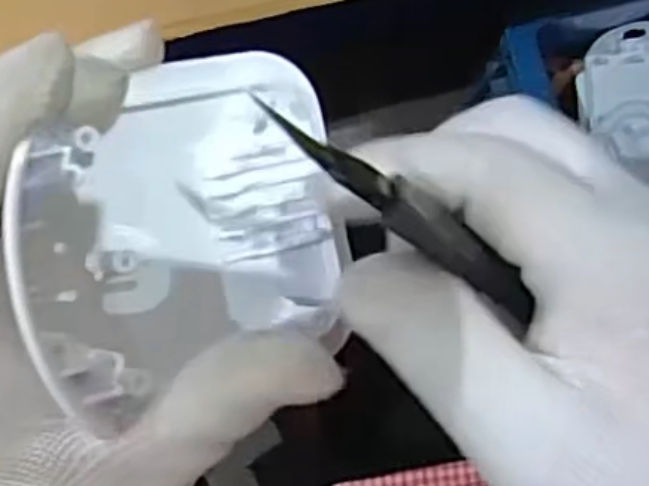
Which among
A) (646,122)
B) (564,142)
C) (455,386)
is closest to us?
(455,386)

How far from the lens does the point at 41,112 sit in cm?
17.9

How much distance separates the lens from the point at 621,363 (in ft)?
0.622

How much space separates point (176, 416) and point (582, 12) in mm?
582

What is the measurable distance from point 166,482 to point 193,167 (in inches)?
3.06

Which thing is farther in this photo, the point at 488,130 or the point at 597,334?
the point at 488,130

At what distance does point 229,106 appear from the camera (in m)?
0.237

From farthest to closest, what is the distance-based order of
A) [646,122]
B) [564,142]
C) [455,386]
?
[646,122], [564,142], [455,386]

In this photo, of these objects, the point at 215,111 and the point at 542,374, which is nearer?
the point at 542,374

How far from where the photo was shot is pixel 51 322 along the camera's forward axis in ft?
0.670

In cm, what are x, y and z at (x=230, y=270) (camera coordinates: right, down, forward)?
(-2.5, 0.7, 23.9)

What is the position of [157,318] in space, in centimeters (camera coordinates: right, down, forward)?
(-4.2, 1.8, 22.8)

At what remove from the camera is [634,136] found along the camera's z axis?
71.2 centimetres

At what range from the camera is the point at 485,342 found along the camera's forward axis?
192mm

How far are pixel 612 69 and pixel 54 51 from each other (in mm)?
620

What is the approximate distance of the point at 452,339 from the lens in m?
0.190

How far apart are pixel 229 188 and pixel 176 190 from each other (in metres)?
0.014

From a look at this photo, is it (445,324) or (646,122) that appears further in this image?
(646,122)

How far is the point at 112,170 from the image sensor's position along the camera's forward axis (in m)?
0.223

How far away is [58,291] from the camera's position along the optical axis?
8.16 inches

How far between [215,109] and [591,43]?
54.9cm

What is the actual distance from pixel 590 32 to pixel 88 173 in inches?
22.62

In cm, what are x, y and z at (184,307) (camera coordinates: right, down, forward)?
(-3.6, 1.6, 23.2)
